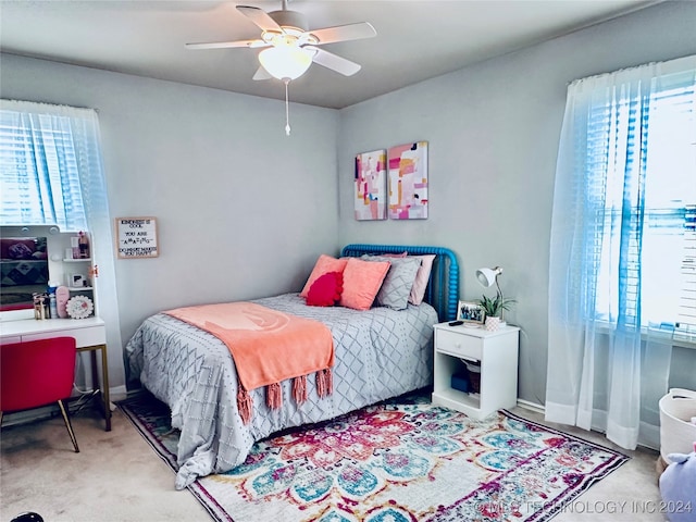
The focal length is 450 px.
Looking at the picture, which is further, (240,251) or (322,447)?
(240,251)

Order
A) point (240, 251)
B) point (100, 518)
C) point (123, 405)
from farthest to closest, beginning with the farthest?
point (240, 251)
point (123, 405)
point (100, 518)

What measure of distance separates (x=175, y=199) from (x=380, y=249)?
1903 millimetres

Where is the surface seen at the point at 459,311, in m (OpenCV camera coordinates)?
(0.87, 0.40, 3.53)

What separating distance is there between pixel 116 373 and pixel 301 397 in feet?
5.65

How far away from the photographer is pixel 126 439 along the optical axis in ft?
9.53

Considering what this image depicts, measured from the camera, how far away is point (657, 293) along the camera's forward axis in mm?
2541

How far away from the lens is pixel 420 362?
353cm

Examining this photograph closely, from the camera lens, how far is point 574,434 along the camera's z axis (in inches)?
112

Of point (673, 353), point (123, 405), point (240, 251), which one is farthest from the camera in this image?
point (240, 251)

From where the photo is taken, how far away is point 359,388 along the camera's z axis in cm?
316

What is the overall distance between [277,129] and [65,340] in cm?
270

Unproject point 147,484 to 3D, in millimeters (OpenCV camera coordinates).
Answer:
(-1062, 1183, 2383)

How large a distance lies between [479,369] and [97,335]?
266 cm

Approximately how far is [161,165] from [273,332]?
1905 millimetres

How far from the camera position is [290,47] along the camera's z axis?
2277 mm

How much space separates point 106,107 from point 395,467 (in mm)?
3347

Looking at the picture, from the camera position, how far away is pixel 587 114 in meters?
2.77

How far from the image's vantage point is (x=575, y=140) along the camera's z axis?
2830 millimetres

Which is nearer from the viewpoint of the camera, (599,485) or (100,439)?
(599,485)

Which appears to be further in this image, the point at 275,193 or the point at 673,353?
the point at 275,193

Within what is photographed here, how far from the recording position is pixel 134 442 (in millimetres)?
2873

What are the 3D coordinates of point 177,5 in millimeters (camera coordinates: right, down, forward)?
(-920, -1379, 2434)
